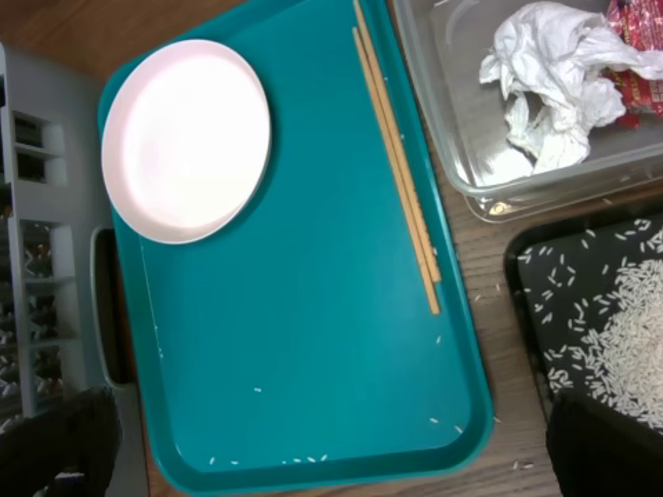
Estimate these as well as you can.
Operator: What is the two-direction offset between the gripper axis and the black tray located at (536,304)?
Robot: Right 143 mm, down 96 mm
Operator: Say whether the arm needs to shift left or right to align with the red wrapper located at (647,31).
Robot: Right
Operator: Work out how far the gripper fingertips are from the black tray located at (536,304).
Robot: About 263 mm
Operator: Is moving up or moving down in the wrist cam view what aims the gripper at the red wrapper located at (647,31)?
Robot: Up
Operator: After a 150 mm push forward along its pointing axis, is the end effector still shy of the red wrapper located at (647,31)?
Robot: Yes
